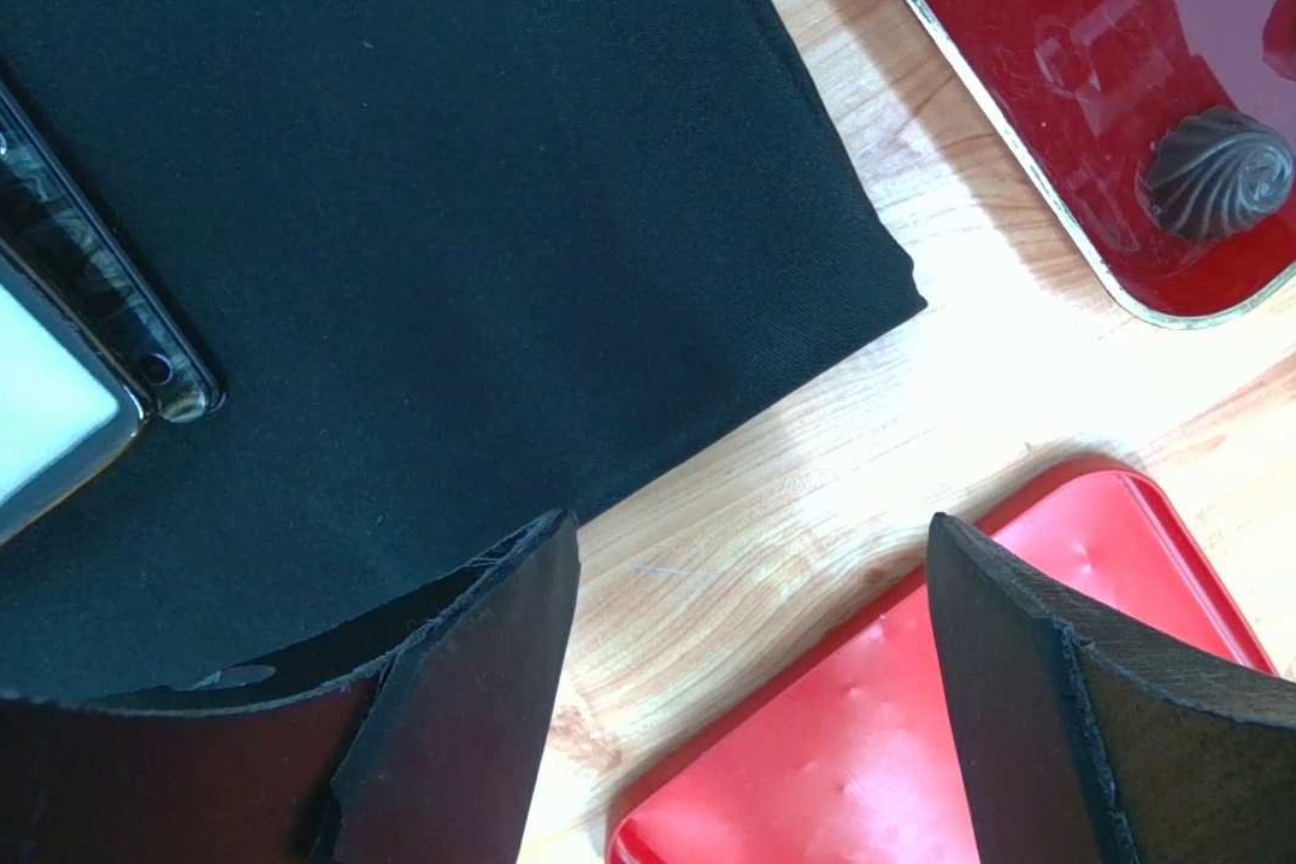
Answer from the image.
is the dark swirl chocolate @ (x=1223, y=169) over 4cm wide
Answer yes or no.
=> No
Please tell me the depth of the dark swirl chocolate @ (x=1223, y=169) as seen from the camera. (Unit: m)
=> 0.169m
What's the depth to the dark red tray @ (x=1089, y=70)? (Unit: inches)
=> 6.9in
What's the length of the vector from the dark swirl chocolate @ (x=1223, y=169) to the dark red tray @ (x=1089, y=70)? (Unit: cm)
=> 3.7cm
